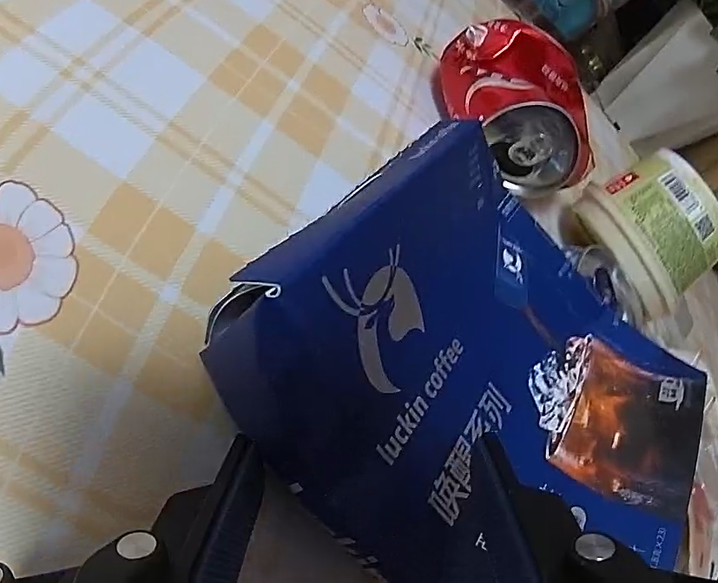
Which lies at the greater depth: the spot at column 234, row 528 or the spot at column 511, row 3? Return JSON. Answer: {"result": "spot at column 511, row 3"}
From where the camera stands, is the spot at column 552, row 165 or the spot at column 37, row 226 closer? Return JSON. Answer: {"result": "spot at column 37, row 226"}
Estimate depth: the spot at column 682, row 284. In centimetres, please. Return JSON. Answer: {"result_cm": 24.2}
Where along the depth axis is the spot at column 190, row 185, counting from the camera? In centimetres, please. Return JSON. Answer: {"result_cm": 14.8}
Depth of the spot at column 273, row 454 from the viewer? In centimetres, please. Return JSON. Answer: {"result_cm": 10.9}
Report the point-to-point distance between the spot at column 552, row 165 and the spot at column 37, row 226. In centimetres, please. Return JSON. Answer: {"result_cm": 21.4}
